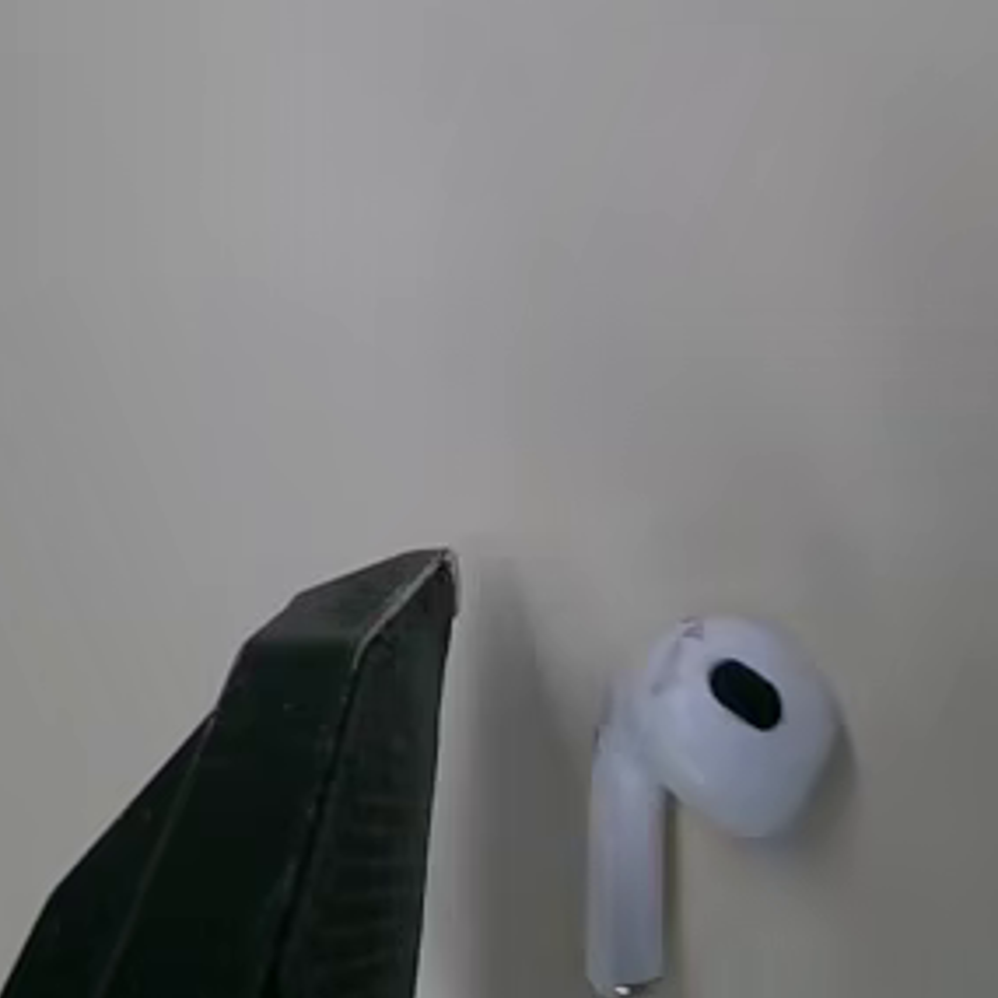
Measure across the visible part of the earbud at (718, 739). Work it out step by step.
True size ≈ 2.5 cm
Endpoints: (588, 890), (797, 649)
Size in pixels = √((797 - 588)² + (890 - 649)²) = 319 px
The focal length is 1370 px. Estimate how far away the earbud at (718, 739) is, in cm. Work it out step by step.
Depth = focal length · true size / size in pixels = 1370 · 2.5 / 319 = 10.7 cm
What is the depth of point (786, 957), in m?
0.11
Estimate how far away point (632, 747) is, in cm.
10.8
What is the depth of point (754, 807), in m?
0.10
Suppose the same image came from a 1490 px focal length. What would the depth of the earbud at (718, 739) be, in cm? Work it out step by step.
Depth = focal length · true size / size in pixels = 1490 · 2.5 / 319 = 11.7 cm
